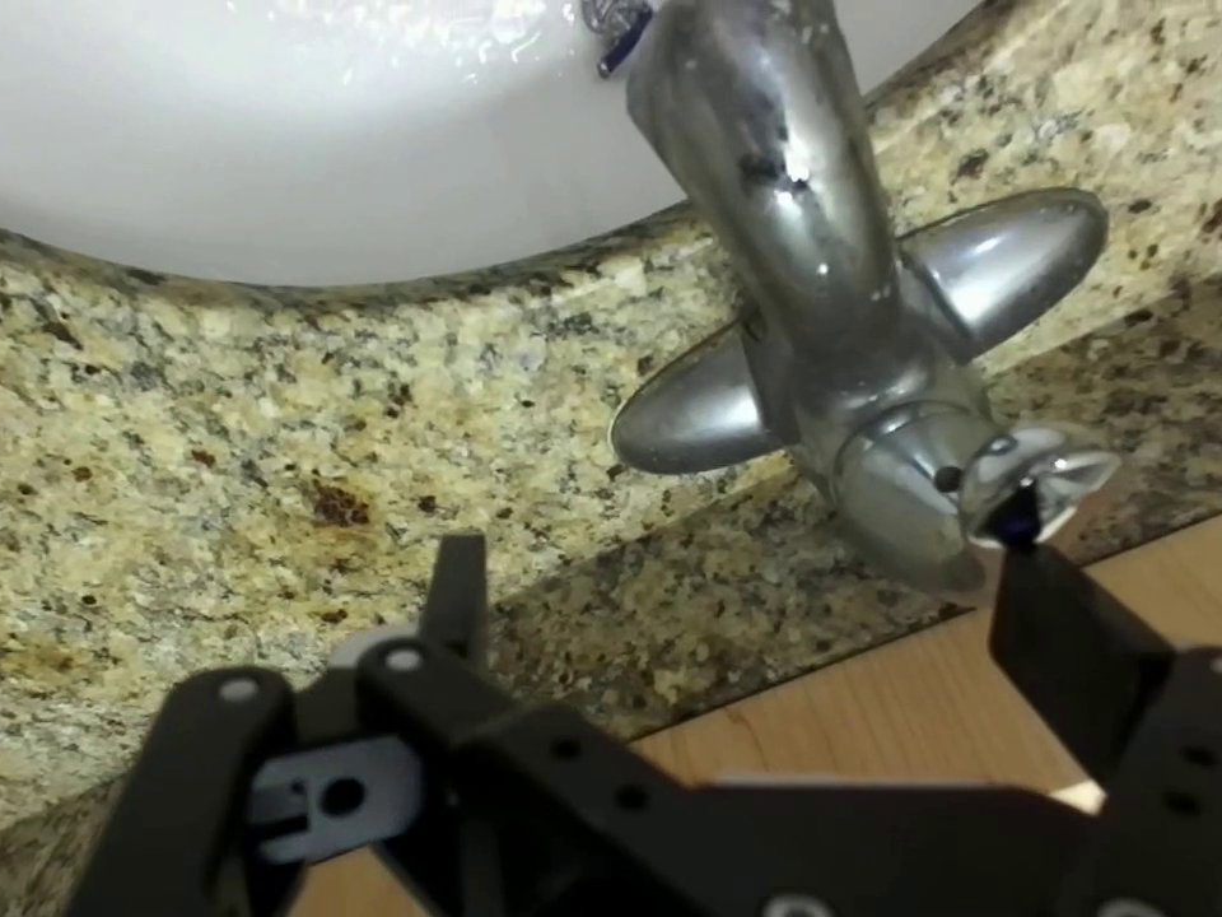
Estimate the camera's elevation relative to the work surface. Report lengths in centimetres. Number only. 23.7
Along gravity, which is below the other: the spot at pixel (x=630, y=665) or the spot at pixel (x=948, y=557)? spot at pixel (x=630, y=665)
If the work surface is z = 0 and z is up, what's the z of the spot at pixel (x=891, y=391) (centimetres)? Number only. 5.8
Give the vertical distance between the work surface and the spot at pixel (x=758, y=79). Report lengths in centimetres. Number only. 6.9
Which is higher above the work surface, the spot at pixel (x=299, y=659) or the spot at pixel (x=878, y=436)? spot at pixel (x=878, y=436)
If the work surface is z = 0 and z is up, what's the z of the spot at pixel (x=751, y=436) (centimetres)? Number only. 1.8
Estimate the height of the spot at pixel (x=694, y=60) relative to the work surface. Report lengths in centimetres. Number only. 6.4
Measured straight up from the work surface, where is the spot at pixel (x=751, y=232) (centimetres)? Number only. 7.3
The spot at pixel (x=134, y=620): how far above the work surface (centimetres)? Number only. 0.0
